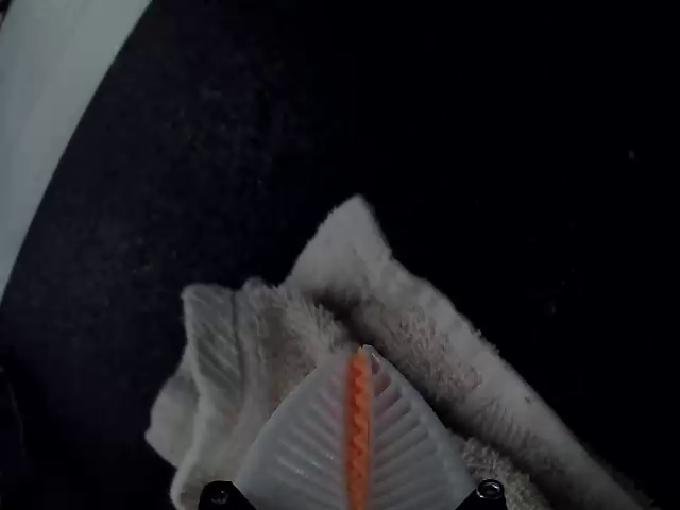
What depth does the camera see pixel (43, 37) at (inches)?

19.3

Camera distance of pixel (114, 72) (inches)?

13.6

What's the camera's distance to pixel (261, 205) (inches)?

9.1

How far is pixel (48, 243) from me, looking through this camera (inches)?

14.0

